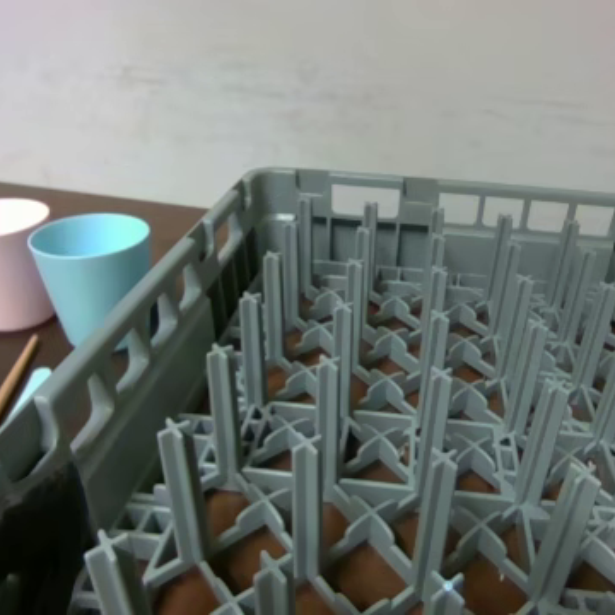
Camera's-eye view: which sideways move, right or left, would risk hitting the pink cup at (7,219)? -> Left
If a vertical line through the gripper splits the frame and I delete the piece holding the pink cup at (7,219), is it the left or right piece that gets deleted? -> Left
